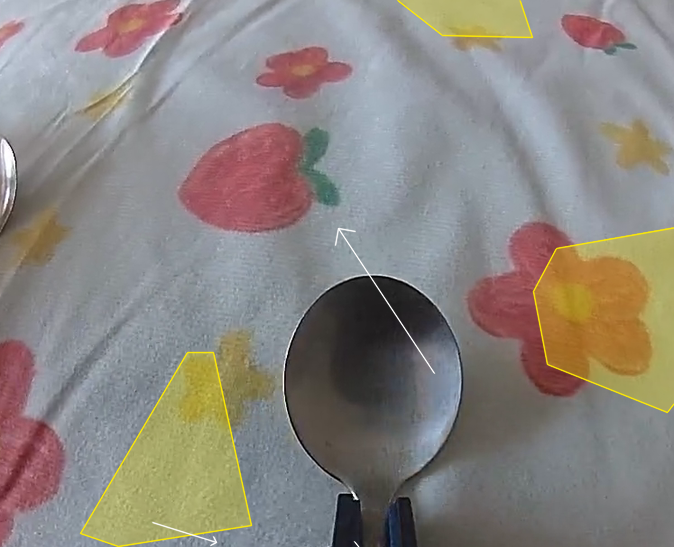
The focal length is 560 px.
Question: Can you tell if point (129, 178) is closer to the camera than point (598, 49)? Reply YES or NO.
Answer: YES

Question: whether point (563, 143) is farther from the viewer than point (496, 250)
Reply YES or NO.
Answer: YES

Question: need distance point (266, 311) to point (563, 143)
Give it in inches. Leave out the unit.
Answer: 4.8

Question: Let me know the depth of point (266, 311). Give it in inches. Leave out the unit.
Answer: 6.1

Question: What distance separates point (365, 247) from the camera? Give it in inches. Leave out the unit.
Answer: 6.5

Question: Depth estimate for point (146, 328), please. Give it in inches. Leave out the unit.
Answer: 6.0

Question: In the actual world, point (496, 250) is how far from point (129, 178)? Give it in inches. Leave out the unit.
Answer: 5.0

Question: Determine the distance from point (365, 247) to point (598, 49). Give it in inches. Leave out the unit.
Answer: 6.4

